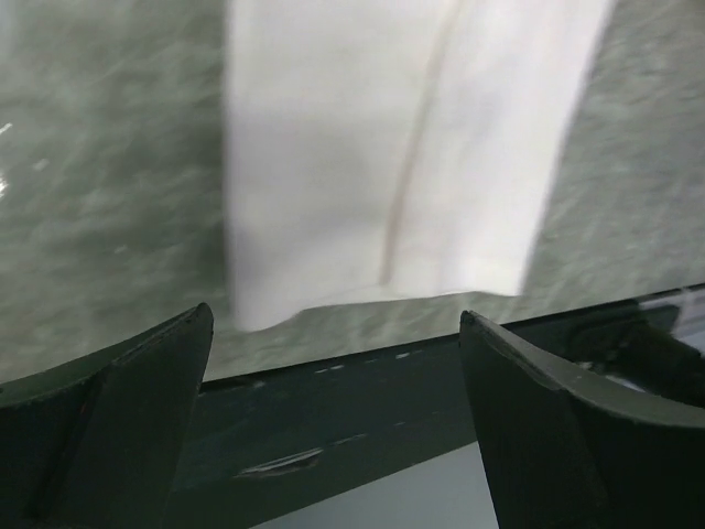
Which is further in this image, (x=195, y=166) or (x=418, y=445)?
(x=418, y=445)

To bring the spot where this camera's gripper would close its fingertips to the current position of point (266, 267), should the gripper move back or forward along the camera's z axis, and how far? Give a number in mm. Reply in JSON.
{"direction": "forward", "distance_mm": 79}

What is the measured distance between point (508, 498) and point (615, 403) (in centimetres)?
4.5

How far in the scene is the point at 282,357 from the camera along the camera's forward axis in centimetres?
25.7

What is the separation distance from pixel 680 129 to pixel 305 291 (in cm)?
35.6

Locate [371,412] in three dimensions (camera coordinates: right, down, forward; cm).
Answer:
(1.5, 10.4, 30.8)

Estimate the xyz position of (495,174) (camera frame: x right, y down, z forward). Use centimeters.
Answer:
(9.5, -6.1, 28.2)

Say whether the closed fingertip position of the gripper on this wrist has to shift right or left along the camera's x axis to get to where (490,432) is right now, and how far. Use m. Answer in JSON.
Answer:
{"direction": "right", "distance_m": 0.043}

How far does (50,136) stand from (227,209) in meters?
0.07

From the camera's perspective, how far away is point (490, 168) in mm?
278

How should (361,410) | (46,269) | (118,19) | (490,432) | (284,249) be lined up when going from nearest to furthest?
(490,432) < (118,19) < (46,269) < (284,249) < (361,410)

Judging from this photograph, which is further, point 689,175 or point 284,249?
point 689,175

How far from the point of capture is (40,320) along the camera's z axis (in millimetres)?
186

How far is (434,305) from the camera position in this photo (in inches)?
11.96

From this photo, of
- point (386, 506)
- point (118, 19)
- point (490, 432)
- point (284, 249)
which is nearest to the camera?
point (490, 432)

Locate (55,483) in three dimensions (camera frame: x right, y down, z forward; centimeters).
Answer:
(-5.0, 3.7, 7.2)

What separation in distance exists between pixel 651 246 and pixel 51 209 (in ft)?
1.59

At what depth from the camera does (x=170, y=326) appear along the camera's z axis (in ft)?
0.40

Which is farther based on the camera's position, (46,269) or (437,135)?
(437,135)

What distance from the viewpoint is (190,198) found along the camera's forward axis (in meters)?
0.20

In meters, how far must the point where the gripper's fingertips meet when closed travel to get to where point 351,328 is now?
0.13

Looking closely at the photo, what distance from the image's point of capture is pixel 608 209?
0.36 metres

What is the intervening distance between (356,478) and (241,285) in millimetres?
193

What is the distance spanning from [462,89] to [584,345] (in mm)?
293

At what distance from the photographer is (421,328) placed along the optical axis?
30.6 cm

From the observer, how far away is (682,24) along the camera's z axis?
0.31m

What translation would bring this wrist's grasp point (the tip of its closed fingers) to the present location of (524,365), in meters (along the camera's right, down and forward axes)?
(0.044, 0.004, -0.055)
